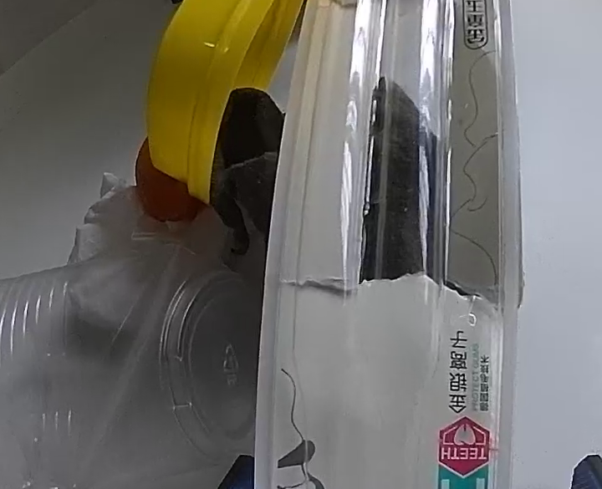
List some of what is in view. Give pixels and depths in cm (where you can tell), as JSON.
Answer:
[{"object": "long clear toothbrush package", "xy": [392, 361]}, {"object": "cup", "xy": [83, 369], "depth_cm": 17.7}]

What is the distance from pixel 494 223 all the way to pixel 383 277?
2.6cm

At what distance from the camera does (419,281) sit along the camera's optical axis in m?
0.104

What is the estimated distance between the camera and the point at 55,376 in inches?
7.10

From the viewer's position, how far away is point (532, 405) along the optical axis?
0.121 m

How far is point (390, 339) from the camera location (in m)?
0.101

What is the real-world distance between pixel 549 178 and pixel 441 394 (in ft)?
0.359

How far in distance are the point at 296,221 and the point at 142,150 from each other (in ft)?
0.263

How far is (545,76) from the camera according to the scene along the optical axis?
0.689ft

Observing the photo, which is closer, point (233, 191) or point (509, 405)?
point (509, 405)

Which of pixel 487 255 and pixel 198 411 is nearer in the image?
pixel 487 255

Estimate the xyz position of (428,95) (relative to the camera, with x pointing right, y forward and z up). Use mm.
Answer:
(27, 109, 34)

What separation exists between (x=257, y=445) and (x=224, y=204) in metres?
0.059

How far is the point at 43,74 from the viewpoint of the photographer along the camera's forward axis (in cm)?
37.2

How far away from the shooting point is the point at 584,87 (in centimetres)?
19.9

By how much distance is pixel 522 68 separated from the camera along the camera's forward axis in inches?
8.54

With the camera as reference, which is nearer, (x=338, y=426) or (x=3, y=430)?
(x=338, y=426)

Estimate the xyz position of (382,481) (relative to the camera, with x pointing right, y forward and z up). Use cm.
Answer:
(1.5, 9.2, -4.6)
